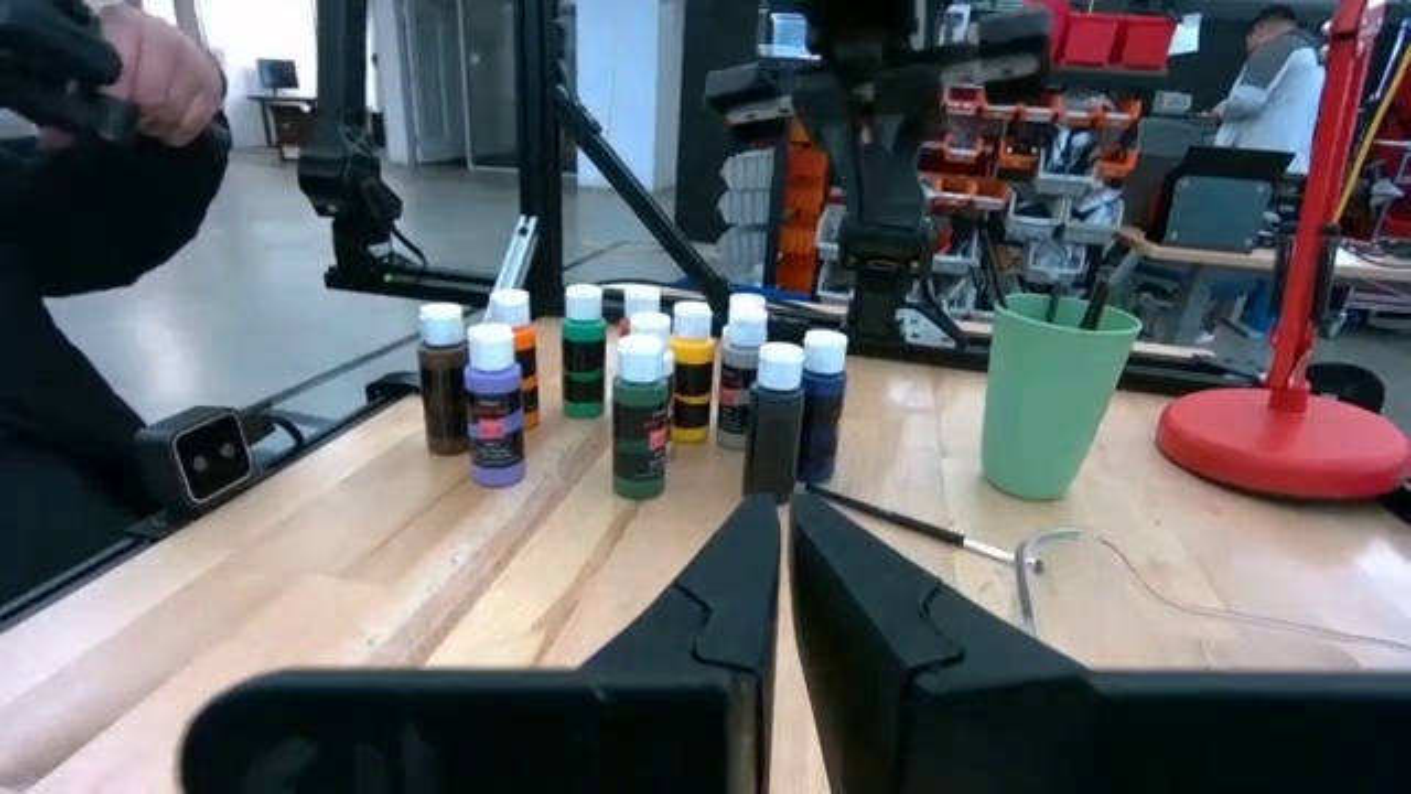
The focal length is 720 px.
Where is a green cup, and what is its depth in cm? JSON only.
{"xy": [1054, 398], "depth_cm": 43.8}
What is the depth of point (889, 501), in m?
0.46
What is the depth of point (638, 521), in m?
0.42
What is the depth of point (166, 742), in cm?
26.8
